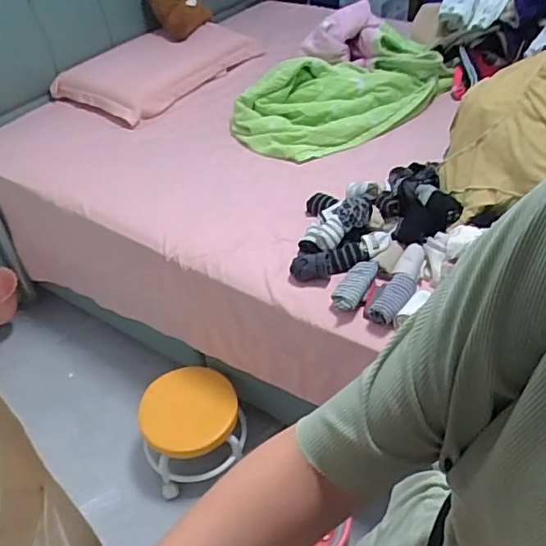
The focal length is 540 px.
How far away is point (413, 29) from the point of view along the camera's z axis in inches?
76.42

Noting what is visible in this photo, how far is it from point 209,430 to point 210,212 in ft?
1.892

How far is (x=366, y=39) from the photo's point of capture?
1.730 m

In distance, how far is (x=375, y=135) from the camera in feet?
5.479

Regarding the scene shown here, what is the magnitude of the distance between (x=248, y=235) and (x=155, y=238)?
246mm

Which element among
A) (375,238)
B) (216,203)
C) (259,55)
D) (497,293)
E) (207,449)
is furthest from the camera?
(259,55)

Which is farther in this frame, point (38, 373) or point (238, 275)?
point (38, 373)

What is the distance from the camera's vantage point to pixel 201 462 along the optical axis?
4.671 feet

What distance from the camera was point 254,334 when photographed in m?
1.324

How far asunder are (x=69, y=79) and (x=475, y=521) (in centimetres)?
202.0

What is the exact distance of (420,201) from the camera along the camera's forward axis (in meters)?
1.266

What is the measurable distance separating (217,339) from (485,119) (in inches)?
32.83

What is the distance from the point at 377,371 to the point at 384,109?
4.928ft

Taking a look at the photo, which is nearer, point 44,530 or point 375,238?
point 44,530

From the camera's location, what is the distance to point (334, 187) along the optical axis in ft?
5.464

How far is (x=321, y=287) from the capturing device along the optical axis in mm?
1202

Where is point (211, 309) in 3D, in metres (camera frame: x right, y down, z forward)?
(-0.152, 0.091, 1.360)

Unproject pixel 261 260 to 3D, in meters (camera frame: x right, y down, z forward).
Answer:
(-0.026, -0.030, 1.275)

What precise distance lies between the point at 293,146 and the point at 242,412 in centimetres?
78.2

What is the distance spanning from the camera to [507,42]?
5.710 feet

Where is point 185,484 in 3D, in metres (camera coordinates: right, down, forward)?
(-0.228, 0.553, 1.422)

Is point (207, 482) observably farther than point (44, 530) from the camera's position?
Yes

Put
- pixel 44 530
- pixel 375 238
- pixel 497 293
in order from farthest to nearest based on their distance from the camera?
1. pixel 375 238
2. pixel 44 530
3. pixel 497 293
